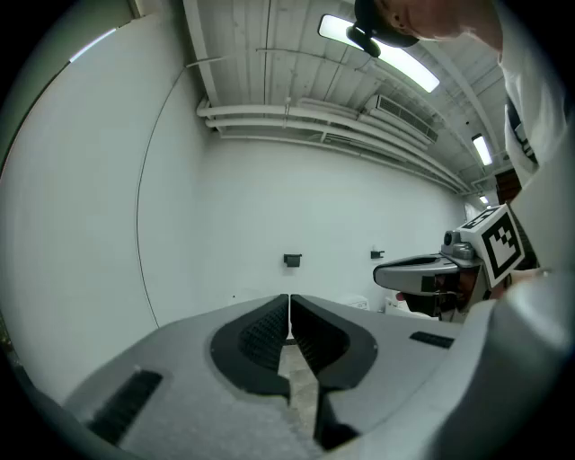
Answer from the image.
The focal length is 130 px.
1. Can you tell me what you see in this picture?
I see my gripper's grey body and black fingers in front of a tall white wall, with a person at the right beside another device that carries a black-and-white square marker, under a ceiling with pipes and bright lights.
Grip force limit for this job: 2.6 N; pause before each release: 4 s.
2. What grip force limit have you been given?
2.6 N
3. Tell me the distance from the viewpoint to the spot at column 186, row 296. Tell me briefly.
It's about 1.12 m away.
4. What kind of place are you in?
I'm in an indoor room with plain white walls and a high ceiling with exposed pipes.
